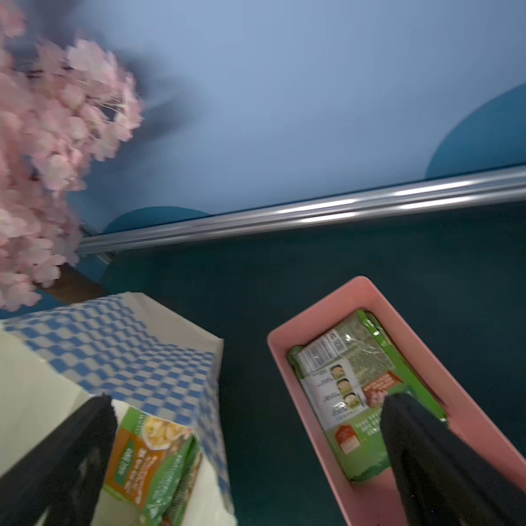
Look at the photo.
From the camera, how far is the pink tray @ (369, 501)? Give it in centimeters. No need to be exact. Answer: I'd say 32 centimeters.
Work out how much the end effector should move sideways and vertically to point at the pink tray @ (369, 501). Give it in centimeters. No need to be exact. Answer: 14 centimeters right and 28 centimeters down, then it's aligned.
How far away from the viewer does the green packet @ (351, 367) sit? Give it in centimeters. No need to be exact. Answer: Maybe 40 centimeters.
How far laterally do the gripper fingers have to travel to be aligned with the green packet @ (351, 367)? Give it in centimeters. No need to be exact. Answer: Just about 15 centimeters right.
